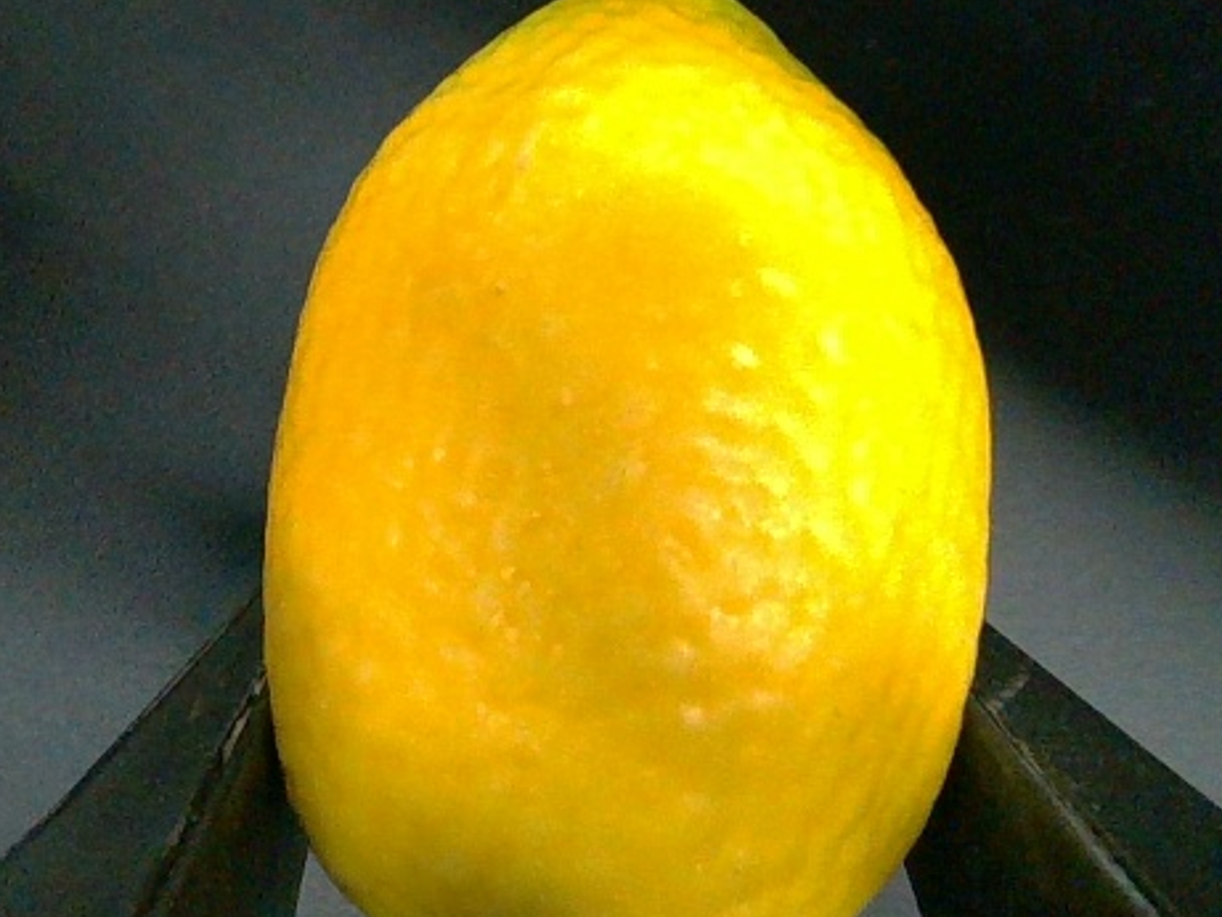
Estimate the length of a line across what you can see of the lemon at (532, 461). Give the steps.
True size ≈ 5.0 cm
Edges: (274, 461), (990, 461)
Size in pixels = 990 - 274 = 716 px
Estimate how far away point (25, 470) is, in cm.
14.8
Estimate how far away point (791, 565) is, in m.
0.062
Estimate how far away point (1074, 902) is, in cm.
6.6
